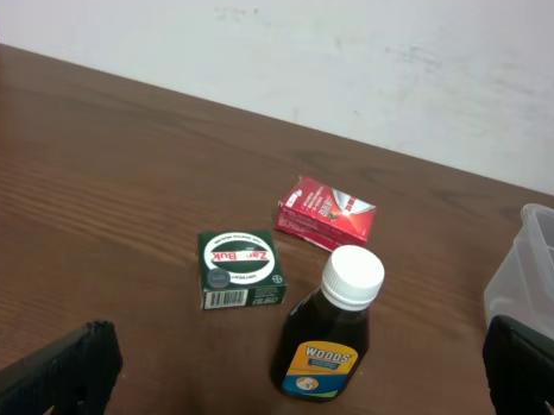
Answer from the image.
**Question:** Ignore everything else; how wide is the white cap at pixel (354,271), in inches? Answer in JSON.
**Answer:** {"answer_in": 1.1}

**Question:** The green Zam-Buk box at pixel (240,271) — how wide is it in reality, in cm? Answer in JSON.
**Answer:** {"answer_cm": 6.1}

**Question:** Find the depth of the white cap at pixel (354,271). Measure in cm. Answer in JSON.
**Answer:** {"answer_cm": 19.5}

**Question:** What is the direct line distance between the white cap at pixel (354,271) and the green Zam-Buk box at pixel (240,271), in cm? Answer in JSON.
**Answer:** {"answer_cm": 12.3}

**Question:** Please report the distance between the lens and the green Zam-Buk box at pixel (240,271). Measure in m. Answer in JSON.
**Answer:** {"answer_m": 0.294}

